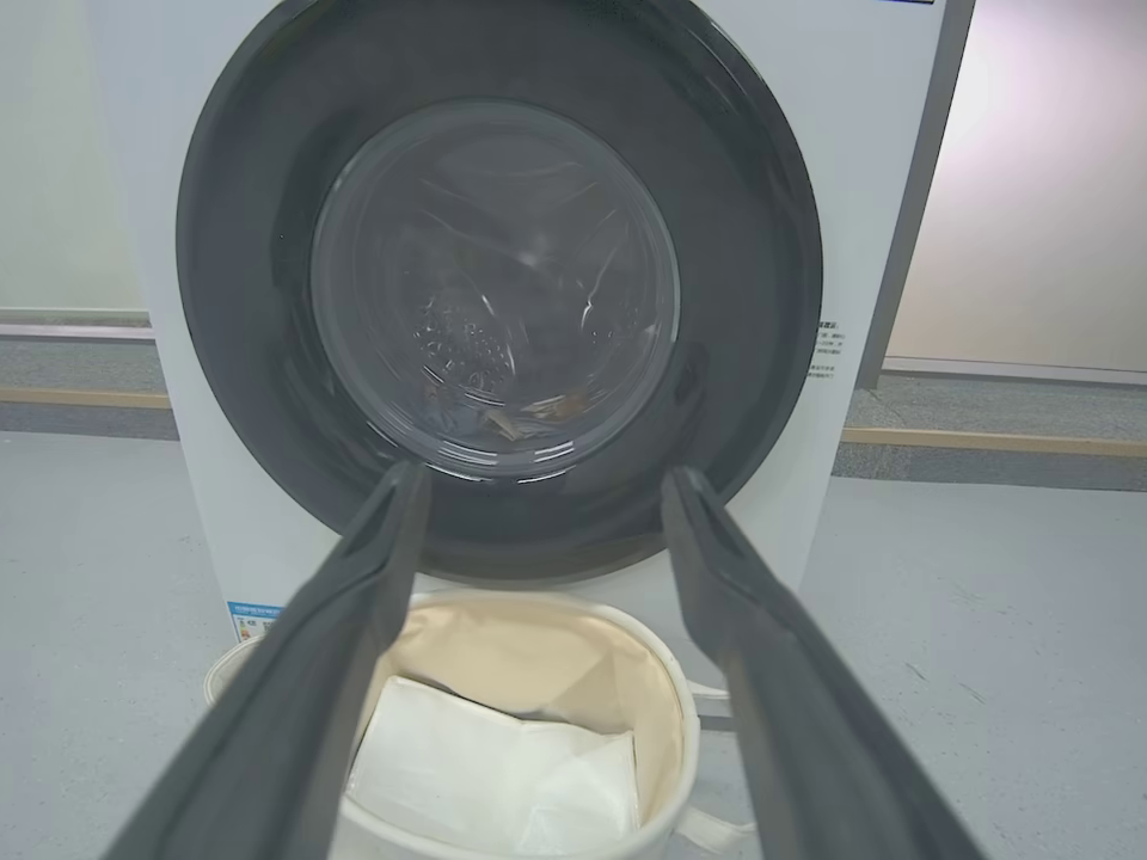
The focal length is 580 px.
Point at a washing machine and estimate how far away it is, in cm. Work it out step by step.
Location: (522, 222)
Opposite edges: (157, 341), (864, 341)
Span in pixels = 864 - 157 = 707 px
True span ~ 59.6 cm
Depth = focal length * true span / span in pixels = 580 * 59.6 / 707 = 48.9 cm
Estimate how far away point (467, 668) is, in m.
0.574
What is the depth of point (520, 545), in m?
0.511
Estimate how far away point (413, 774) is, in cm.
49.4
